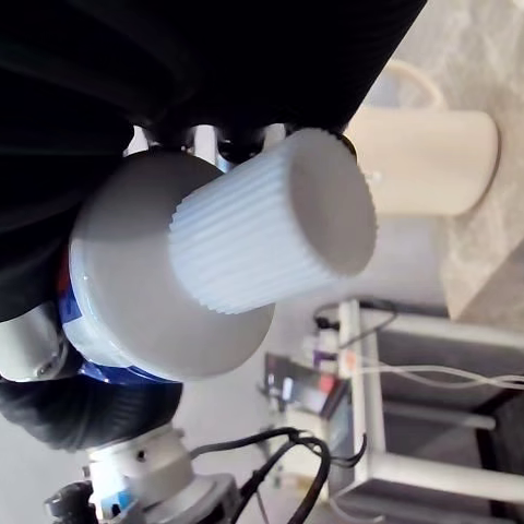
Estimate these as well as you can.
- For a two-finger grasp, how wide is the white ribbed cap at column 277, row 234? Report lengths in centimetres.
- That'd be about 3.2cm.
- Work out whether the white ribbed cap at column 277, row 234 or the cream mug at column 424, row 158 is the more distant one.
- Looks like the cream mug.
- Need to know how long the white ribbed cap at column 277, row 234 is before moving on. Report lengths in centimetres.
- That's around 5.0cm.
